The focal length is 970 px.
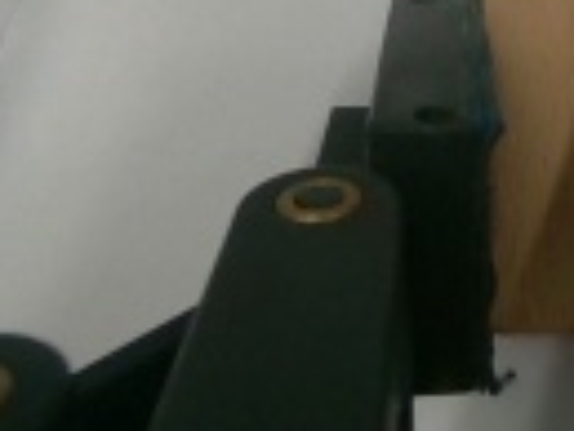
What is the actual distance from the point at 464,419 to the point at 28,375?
0.178ft

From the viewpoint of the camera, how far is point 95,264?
119mm

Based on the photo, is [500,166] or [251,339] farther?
[500,166]

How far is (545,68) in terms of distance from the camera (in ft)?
0.31

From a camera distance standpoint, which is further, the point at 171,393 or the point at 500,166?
the point at 500,166

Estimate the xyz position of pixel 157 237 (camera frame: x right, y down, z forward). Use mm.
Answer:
(-14, 2, 118)

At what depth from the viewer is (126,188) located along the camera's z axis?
120 millimetres

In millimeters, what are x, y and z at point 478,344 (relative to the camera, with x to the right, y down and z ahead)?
(17, 11, 86)

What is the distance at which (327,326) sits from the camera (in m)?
0.07

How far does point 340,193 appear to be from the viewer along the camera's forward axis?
0.264 ft

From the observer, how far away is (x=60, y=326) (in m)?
0.12

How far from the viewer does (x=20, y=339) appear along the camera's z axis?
7.3cm

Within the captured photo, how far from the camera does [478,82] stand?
8.5cm

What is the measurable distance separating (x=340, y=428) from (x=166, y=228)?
0.207 feet

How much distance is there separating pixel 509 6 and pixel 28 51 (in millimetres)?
60

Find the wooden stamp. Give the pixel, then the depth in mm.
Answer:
(571,139), 94 mm

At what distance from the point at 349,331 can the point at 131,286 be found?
0.06 m
